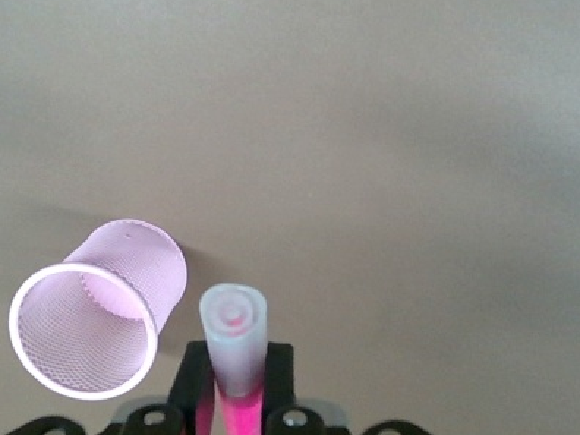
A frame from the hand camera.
Query: Where in the image do you see a marker, and how far from the camera (in mm)?
Result: [236, 341], 141 mm
